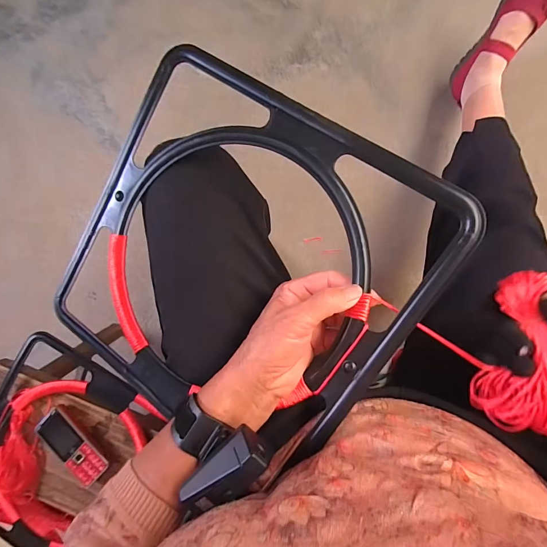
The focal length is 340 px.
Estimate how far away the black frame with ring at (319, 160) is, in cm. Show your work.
Opposite edges: (134, 116), (446, 287)
Real span across the line of sight ≈ 33.7 cm
Span in pixels = √((446 - 134)² + (287 - 116)²) = 356 px
Depth = focal length × real span / span in pixels = 340 × 33.7 / 356 = 32.2 cm
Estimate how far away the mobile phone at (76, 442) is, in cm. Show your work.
Opposite edges: (44, 416), (100, 477)
Real span across the line of sight ≈ 13.5 cm
Span in pixels = √((100 - 44)² + (477 - 416)²) = 83 px
Depth = focal length × real span / span in pixels = 340 × 13.5 / 83 = 55.3 cm
